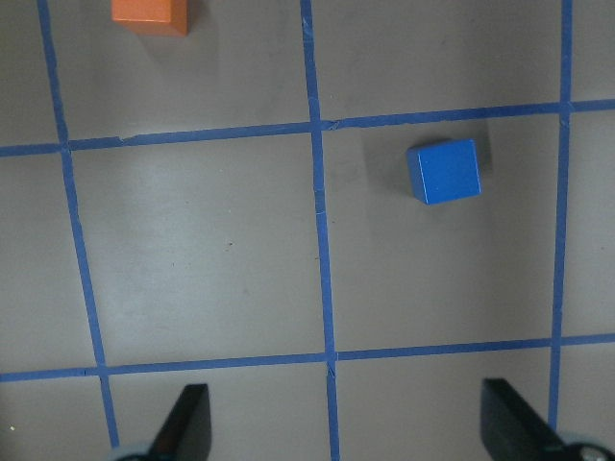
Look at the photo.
For a straight-on approach to the blue block, what lateral and vertical repositioning does the gripper need first?
(A) right 4 inches; up 4 inches
(B) right 4 inches; down 4 inches
(C) left 4 inches; down 4 inches
(D) left 4 inches; up 4 inches
=> (A) right 4 inches; up 4 inches
How far does the hand have to reach forward to get level with the blue block?
(A) 14 inches
(B) 22 inches
(C) 9 inches
=> (C) 9 inches
